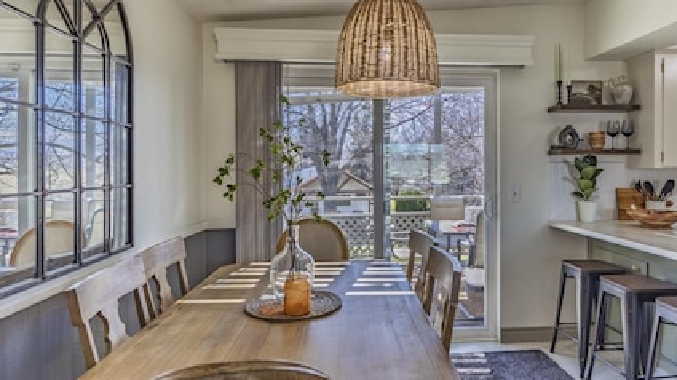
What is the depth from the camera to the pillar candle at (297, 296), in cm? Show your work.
Edge pixels: (297, 274), (297, 317)
Actual size across the line of sight ~ 15.6 cm
Size in pixels = 317 - 274 = 43 px
Focal length ~ 480 px
Distance from the camera = focal length * actual size / size in pixels = 480 * 15.6 / 43 = 174.1 cm
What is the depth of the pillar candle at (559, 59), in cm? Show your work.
Edge pixels: (559, 43), (559, 81)
Actual size across the line of sight ~ 28.4 cm
Size in pixels = 81 - 43 = 38 px
Distance from the camera = focal length * actual size / size in pixels = 480 * 28.4 / 38 = 358.7 cm
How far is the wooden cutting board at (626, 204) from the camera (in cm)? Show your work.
Edge pixels: (629, 187), (629, 220)
Actual size across the line of sight ~ 24.3 cm
Size in pixels = 220 - 187 = 33 px
Distance from the camera = focal length * actual size / size in pixels = 480 * 24.3 / 33 = 353.5 cm
